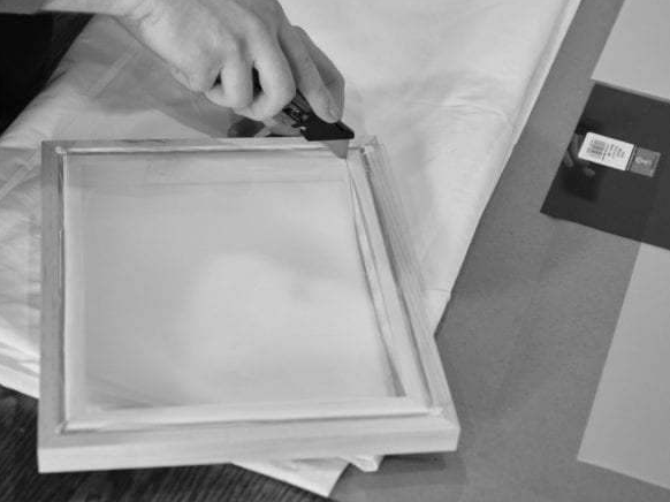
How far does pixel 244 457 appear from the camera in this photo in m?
0.91

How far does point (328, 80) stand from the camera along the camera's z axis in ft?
3.68

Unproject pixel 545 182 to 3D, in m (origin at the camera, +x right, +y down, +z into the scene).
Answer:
(0.22, -0.07, 1.26)

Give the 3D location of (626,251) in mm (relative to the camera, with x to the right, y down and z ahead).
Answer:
(295, 0, 1198)

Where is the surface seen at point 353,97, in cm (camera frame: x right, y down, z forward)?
(2, -17, 128)

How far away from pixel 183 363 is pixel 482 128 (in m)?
0.45

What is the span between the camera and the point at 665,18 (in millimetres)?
1460

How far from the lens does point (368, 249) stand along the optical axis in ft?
3.54

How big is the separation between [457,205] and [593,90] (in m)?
0.29

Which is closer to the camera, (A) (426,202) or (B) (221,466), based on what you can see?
(B) (221,466)

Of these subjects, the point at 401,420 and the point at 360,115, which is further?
the point at 360,115

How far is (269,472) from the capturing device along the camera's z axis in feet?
3.24

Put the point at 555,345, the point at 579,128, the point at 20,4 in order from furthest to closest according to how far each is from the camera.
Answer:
the point at 579,128
the point at 555,345
the point at 20,4

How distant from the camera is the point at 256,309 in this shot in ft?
3.39

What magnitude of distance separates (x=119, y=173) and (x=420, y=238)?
296 mm

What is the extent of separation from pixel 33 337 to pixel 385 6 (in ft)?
1.97

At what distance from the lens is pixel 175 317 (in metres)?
1.01

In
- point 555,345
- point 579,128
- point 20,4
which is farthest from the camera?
point 579,128

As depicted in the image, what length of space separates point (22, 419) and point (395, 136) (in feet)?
1.56

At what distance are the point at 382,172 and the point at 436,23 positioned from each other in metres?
0.30

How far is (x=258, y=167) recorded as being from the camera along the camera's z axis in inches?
45.0

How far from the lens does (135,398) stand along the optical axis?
94cm

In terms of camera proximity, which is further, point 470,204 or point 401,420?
point 470,204
